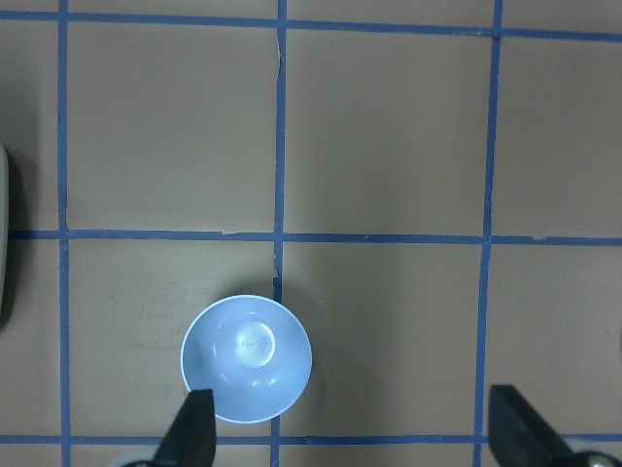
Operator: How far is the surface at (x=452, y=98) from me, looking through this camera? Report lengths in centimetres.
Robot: 51.4
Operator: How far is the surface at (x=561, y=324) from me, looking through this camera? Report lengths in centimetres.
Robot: 53.0
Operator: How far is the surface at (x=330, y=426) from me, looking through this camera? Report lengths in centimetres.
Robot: 52.5
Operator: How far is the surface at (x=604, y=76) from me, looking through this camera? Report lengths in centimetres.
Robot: 51.8
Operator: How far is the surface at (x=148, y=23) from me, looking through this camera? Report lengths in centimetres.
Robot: 49.2
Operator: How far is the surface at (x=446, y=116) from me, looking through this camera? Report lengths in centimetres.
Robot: 51.6
